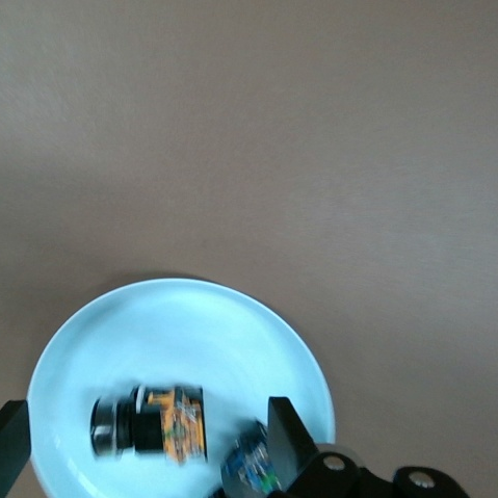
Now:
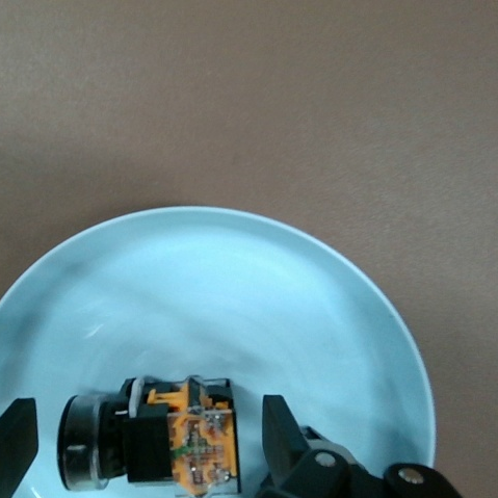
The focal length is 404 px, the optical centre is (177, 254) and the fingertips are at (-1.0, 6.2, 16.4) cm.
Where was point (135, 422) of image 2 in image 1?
[140, 416]
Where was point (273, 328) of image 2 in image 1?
[230, 352]
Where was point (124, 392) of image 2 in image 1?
[132, 395]
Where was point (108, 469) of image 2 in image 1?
[123, 444]
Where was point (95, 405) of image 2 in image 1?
[113, 405]
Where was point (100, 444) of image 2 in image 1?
[117, 429]
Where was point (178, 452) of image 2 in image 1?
[167, 434]
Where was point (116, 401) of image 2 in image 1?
[128, 402]
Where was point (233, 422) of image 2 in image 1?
[202, 415]
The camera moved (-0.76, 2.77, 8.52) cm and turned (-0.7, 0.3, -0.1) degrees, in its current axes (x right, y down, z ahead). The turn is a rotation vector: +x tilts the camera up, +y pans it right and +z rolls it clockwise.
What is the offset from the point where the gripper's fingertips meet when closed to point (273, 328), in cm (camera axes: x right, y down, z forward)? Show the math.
In image 1: (230, 352)
Lens distortion: small
With the camera's turn undone = (230, 352) rotated by (0.7, -0.3, 0.1) degrees = (228, 347)
Disparity in x = 228 - 273 = -45 px
Pixels from centre = 228 - 177 = 51 px
Depth = (focal length * move right - pixels from centre * move ahead) / disparity = (404 * (-0.76) - 51 * 8.52) / (-45) = (-307.04 - 434.52) / (-45) = -741.56 / (-45) = 16.5 cm
Right of the camera = (x - centre x) * depth / focal length = (273 - 177) * 16.5 / 404 = 3.9 cm
Down from the camera = (y - centre y) * depth / focal length = (328 - 254) * 16.5 / 404 = 3.0 cm
From the fingertips = (right, down, depth) - fingertips = (3.9, 3.0, 16.5) - (-1.0, 6.2, 16.4) = (4.9, -3.2, 0.1) cm
Between the fingers? no
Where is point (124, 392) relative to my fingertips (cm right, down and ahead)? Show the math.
In image 1: (132, 395)
Lens distortion: small
With the camera's turn undone = (132, 395) rotated by (0.7, -0.3, 0.1) degrees = (130, 389)
Disparity in x = 130 - 124 = 6 px, too small to triangulate
Estimated depth ~ 15.9 cm
Right of the camera = (x - centre x) * depth / focal length = (124 - 177) * 15.9 / 404 = -2.1 cm
Down from the camera = (y - centre y) * depth / focal length = (392 - 254) * 15.9 / 404 = 5.4 cm
From the fingertips = (right, down, depth) - fingertips = (-2.1, 5.4, 15.9) - (-1.0, 6.2, 16.4) = (-1.1, -0.8, -0.5) cm
Between the fingers? yes
